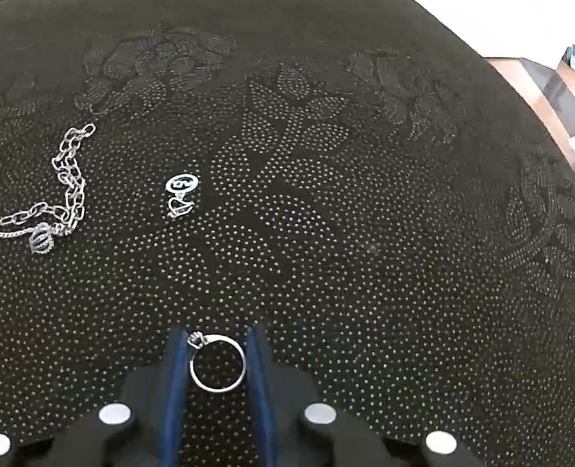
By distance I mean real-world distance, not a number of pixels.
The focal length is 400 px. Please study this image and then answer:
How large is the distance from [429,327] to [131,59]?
0.705 ft

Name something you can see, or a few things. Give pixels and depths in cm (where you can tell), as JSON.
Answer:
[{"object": "small silver charm", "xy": [181, 193], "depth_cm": 15.4}, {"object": "silver ring", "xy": [218, 369]}, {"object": "silver chain", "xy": [37, 209]}]

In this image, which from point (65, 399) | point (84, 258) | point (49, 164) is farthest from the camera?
point (49, 164)

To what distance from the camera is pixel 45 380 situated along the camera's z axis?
0.356ft

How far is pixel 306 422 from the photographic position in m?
0.073

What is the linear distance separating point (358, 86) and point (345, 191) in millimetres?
84

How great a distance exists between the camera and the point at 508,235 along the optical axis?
0.172 meters

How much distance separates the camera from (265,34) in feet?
0.781

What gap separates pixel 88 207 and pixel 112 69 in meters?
0.103

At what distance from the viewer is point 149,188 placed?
0.157 m

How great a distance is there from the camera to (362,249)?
15.5 cm

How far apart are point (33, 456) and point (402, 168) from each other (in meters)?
0.182

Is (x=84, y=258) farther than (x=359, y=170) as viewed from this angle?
No

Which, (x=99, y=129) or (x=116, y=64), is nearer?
(x=99, y=129)

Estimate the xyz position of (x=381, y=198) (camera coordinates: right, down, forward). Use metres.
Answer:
(0.042, -0.015, 0.171)

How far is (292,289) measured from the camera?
0.466 ft

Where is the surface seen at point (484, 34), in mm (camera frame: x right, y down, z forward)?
(704, -668, 1101)

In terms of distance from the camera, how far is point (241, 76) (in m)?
0.208
